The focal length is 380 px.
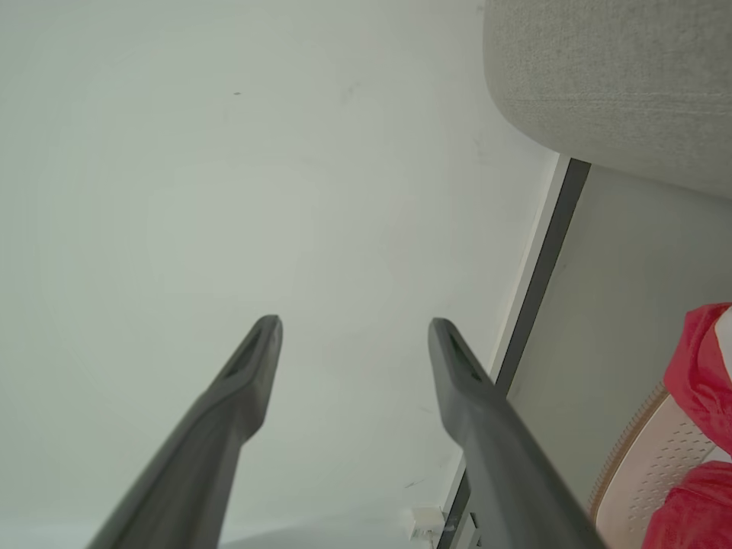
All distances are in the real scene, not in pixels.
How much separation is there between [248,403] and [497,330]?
779 mm

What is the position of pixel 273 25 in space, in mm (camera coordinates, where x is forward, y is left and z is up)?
(528, 128, 342)

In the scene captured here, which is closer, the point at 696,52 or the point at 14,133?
the point at 696,52

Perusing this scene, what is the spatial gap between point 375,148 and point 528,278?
1.277 ft

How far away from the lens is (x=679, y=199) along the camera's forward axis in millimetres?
507

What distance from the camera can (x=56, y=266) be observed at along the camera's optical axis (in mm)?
613

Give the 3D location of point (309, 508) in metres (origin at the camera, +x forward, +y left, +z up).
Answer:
(0.955, 0.156, -0.639)

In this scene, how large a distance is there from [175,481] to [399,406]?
83.4 centimetres

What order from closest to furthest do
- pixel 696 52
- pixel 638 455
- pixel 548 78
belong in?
pixel 696 52 < pixel 548 78 < pixel 638 455

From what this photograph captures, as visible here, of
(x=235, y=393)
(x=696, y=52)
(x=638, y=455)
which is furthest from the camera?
(x=638, y=455)

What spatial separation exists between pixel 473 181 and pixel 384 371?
1.389ft

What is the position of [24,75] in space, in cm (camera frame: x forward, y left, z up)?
(50.4, 47.4, 27.7)

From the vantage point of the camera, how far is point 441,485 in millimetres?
978

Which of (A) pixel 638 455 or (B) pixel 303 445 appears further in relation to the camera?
(B) pixel 303 445

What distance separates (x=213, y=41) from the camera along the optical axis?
526 millimetres

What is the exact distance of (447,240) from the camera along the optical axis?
0.694m

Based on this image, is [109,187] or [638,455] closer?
[638,455]

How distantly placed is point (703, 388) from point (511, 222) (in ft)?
1.481

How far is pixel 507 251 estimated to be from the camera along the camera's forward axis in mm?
719

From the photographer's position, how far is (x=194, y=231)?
2.052 ft

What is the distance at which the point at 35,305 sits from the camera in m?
0.632

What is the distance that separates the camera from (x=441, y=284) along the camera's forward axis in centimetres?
72.9

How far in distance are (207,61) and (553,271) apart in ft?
2.299
